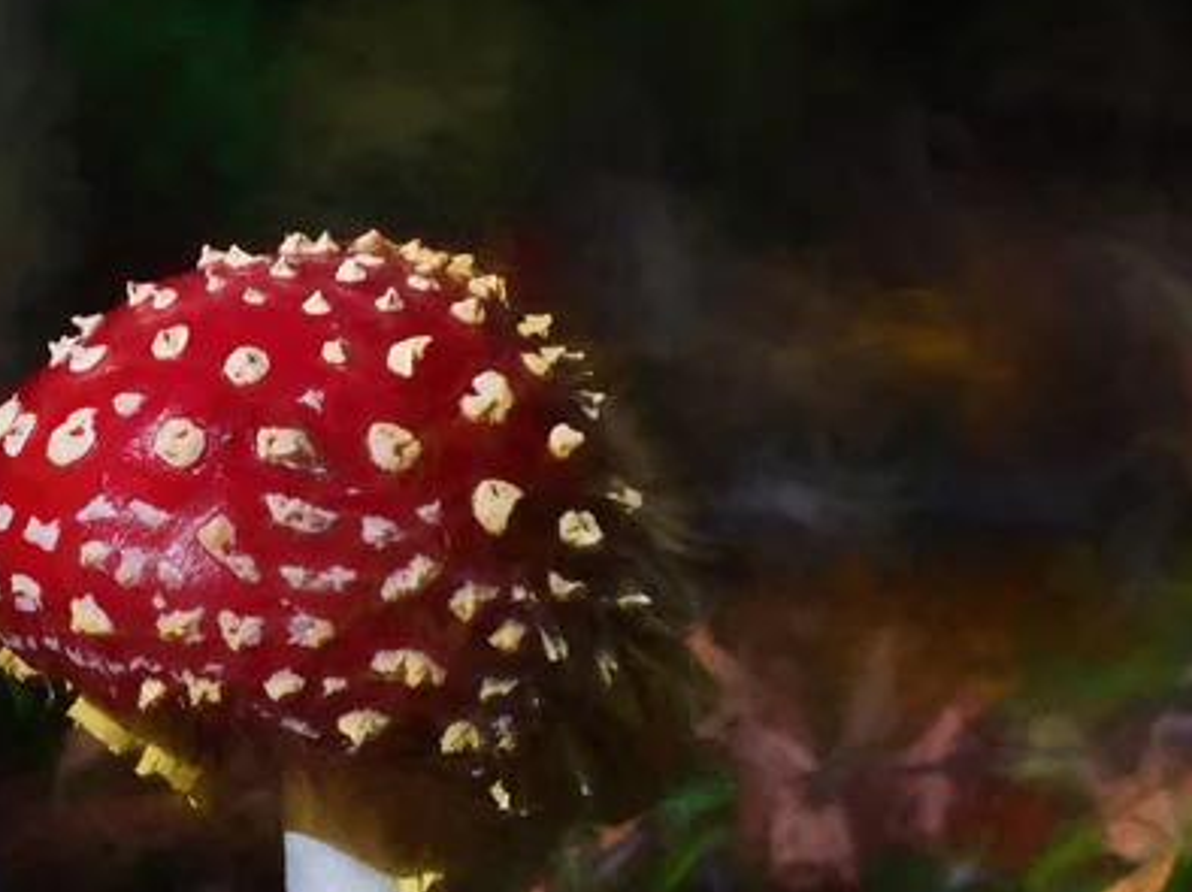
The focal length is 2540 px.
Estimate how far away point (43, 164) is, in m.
0.297
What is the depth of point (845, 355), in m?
0.306
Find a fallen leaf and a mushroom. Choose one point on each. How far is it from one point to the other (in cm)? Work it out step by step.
Fallen leaf: at (776, 778), depth ≈ 32.6 cm
Mushroom: at (334, 606), depth ≈ 22.9 cm
Difference in the image plane ≈ 5.9 cm
Depth difference = 32.6 − 22.9 = 9.7 cm
Straight-line distance = √(difference in the image plane² + depth difference²) = √(5.9² + 9.7²) = 11.4 cm
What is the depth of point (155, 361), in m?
0.235
